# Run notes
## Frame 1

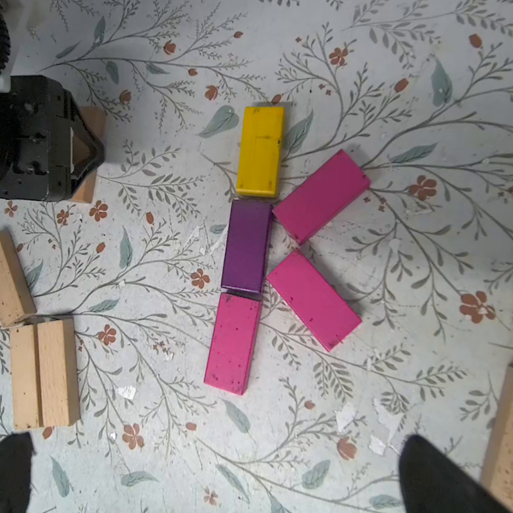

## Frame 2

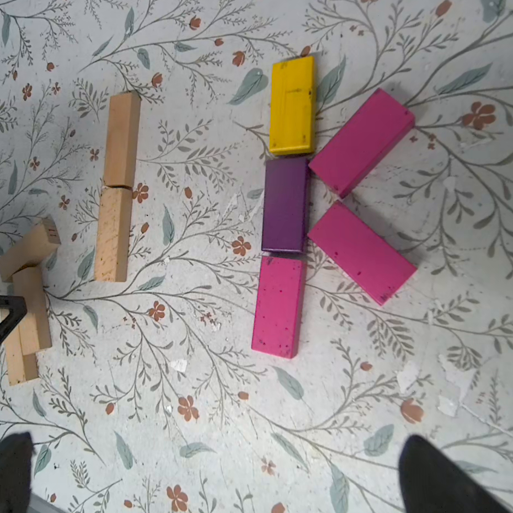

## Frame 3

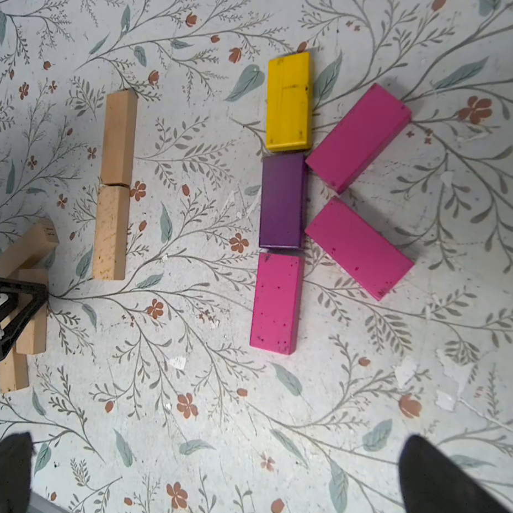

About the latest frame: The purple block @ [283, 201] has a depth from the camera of 0.25 m.
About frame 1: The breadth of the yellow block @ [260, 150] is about 0.03 m.
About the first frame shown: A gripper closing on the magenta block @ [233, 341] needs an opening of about 0.03 m.
